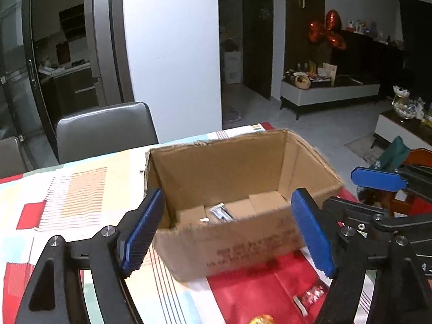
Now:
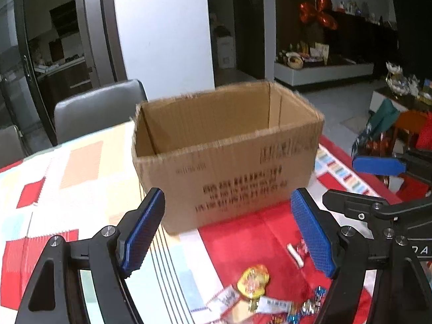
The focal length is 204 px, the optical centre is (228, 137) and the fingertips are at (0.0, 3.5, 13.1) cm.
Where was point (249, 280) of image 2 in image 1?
out of view
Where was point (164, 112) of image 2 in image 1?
[175, 158]
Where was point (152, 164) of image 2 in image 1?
[168, 236]
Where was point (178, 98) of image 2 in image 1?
[190, 144]
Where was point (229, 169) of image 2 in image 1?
[245, 235]
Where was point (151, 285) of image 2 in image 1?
out of view
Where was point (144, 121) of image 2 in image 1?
[153, 166]
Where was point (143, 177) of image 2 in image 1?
[158, 244]
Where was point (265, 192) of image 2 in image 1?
[277, 248]
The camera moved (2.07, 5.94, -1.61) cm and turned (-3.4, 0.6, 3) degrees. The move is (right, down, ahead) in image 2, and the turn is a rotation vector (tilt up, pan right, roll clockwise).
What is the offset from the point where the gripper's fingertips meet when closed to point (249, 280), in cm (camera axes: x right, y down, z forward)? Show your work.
Match in image 1: out of view, so can't triangulate
Estimated depth ≈ 20.2 cm
Right of the camera ≈ 2.6 cm
Down from the camera ≈ 17.4 cm
Offset = (right, down, depth) − fingertips = (2.6, 17.4, 20.2) − (0.0, 3.5, 13.1) = (2.6, 13.9, 7.1) cm
Would the fingertips close on that exact spot? no
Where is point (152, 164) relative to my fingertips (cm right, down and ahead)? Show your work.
Match in image 1: (168, 236)
Lens distortion: too large to triangulate
Estimated depth ≈ 19.2 cm
Right of the camera ≈ -7.5 cm
Down from the camera ≈ 2.7 cm
Offset = (right, down, depth) − fingertips = (-7.5, 2.7, 19.2) − (0.0, 3.5, 13.1) = (-7.5, -0.8, 6.1) cm
Would the fingertips close on that exact spot? no
